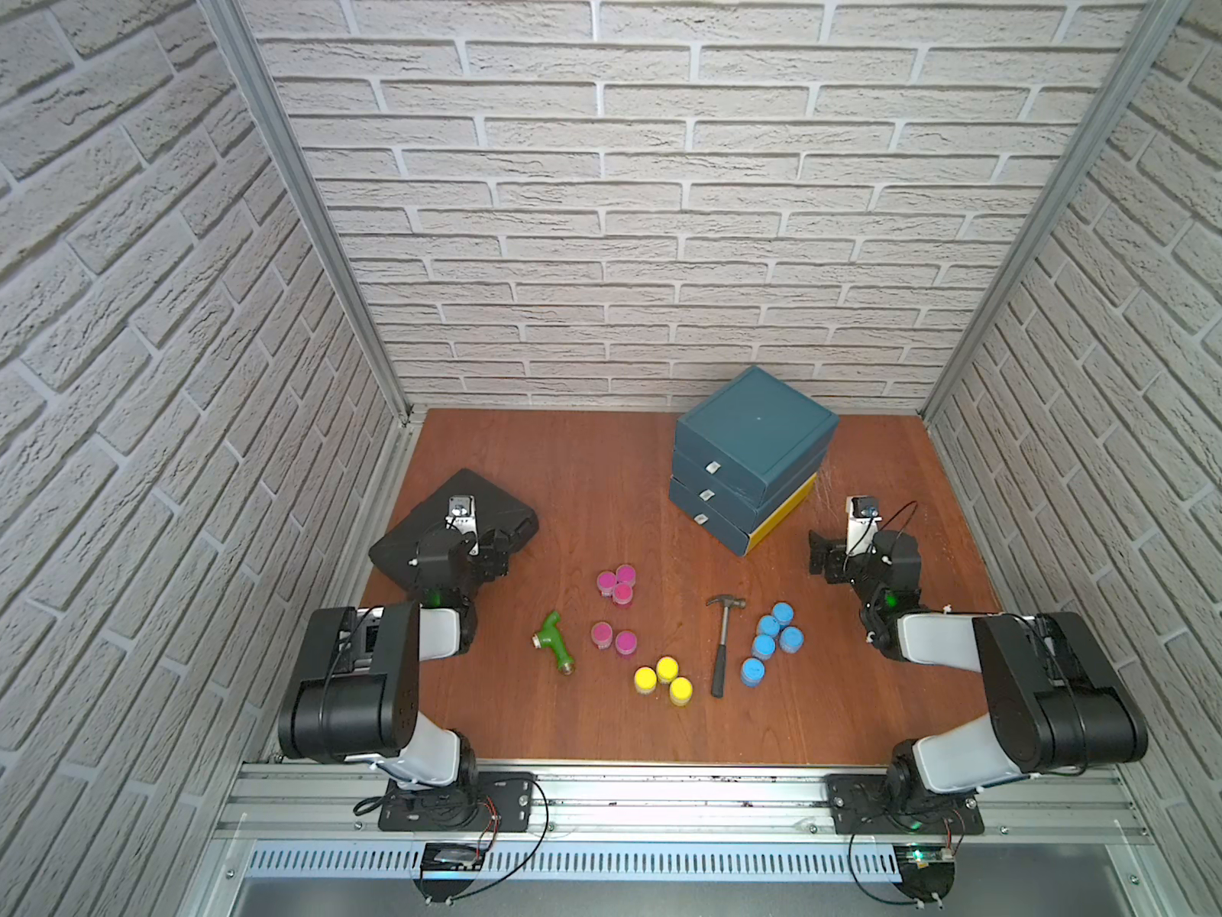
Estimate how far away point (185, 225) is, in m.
0.661
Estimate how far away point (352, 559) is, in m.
1.048
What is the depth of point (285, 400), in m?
0.858
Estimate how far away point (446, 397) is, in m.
1.244
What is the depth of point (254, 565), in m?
0.792
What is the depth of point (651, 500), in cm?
108.7
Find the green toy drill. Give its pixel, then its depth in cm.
(549, 636), 88.8 cm
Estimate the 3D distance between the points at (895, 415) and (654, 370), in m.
0.553
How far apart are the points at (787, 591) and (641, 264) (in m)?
0.637
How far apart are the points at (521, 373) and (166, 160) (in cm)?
65.0
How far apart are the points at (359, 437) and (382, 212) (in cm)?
42.1
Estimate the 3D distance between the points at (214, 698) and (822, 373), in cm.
117.8
